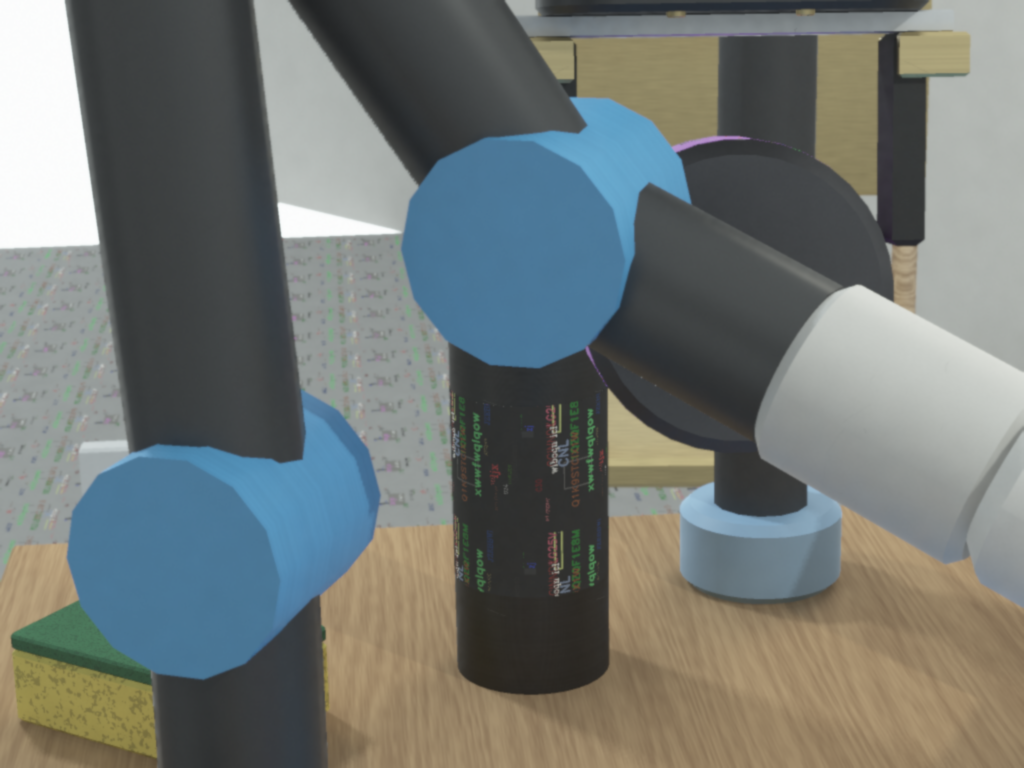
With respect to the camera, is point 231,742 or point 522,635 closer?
point 231,742

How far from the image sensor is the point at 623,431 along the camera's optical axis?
7.097 feet

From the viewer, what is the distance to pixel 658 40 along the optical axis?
2.361 metres

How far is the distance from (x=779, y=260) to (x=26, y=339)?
388.9 centimetres

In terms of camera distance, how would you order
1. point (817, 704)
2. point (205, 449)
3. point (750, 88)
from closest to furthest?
point (205, 449)
point (817, 704)
point (750, 88)

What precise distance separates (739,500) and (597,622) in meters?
0.107

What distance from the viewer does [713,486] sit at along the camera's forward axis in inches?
37.54

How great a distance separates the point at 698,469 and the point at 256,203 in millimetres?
1611

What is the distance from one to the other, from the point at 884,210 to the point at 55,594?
1.550 feet

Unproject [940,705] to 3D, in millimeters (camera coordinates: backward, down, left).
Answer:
(-820, 120, -160)

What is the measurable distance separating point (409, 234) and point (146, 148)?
0.065 meters

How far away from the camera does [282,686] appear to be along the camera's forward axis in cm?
51.7

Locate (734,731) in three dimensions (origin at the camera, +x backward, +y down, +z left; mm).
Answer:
(-802, 127, -81)

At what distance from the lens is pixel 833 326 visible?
48.1 cm

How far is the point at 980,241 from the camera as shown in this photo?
3.879 meters

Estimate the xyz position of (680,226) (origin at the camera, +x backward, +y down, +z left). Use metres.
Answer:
(-0.500, -0.036, -0.038)

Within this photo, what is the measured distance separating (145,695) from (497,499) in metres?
0.146

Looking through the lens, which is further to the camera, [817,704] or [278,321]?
[817,704]

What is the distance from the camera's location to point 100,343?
13.838 ft

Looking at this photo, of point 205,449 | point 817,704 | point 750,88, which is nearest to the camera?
point 205,449

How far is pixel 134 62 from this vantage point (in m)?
0.473

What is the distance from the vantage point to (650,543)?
38.83 inches
